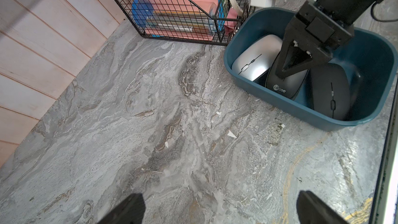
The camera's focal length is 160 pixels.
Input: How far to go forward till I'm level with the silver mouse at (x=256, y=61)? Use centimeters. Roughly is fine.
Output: 24 cm
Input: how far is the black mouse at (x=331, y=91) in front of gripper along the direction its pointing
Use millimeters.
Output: 189 mm
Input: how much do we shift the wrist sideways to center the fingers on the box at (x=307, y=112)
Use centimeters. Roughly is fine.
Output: 13 cm right
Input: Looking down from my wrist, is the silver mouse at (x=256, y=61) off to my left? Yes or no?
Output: No
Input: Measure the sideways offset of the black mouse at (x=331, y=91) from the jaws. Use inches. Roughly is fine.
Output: 7 in right
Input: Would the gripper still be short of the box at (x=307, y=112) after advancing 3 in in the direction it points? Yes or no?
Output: Yes
